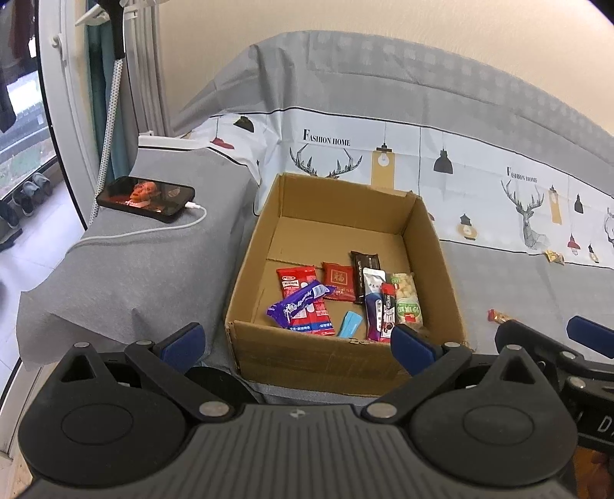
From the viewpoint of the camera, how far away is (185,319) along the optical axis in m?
0.342

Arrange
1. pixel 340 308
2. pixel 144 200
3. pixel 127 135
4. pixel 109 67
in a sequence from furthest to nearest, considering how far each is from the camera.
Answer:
pixel 127 135 > pixel 109 67 > pixel 340 308 > pixel 144 200

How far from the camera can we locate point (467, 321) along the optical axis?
45.3 cm

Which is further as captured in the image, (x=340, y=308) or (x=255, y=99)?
(x=255, y=99)

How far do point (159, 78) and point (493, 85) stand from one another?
44.84 inches

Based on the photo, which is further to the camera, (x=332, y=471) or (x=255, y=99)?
(x=255, y=99)

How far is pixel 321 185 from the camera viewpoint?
53.6cm

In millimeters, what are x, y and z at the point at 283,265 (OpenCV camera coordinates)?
(-28, 16, 494)

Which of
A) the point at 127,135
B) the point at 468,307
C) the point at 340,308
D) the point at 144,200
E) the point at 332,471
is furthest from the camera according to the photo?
the point at 127,135

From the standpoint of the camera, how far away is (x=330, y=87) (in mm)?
659

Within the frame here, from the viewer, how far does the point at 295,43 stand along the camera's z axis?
622 millimetres

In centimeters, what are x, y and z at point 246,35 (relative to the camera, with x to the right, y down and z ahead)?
(-17.7, -73.4, 72.9)

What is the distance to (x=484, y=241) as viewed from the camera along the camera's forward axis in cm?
62.3

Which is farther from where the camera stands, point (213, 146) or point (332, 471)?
point (213, 146)

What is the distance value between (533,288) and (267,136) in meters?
0.765

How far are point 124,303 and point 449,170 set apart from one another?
2.523 ft

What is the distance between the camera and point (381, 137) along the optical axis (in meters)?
0.685

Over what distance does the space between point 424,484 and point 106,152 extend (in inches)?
34.72

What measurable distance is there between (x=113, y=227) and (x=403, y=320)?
0.430 meters

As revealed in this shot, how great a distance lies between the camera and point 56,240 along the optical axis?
4.184ft

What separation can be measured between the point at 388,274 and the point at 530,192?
612 millimetres

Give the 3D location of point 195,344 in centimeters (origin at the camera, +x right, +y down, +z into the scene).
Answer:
(-5.0, 4.2, 12.6)

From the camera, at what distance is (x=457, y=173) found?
664 mm
